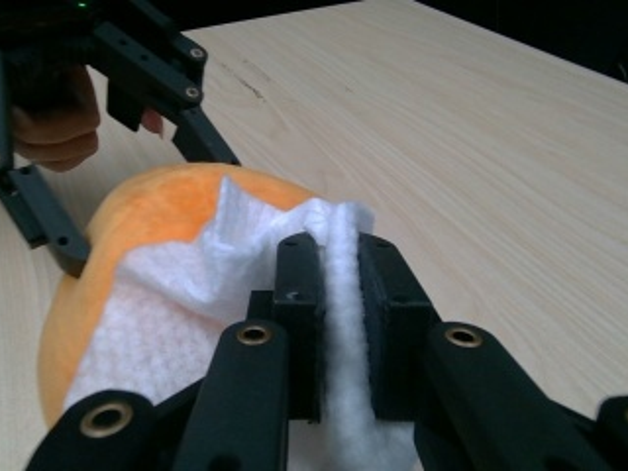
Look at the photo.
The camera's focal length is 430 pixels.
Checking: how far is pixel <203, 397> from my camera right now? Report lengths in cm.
5.4 cm.
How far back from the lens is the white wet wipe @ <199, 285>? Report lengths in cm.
9.9 cm.
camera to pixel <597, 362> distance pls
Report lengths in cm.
21.1 cm.
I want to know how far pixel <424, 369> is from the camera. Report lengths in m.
0.070 m.
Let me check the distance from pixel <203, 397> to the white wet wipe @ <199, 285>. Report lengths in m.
0.047 m.
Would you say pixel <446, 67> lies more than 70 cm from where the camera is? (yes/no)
No.
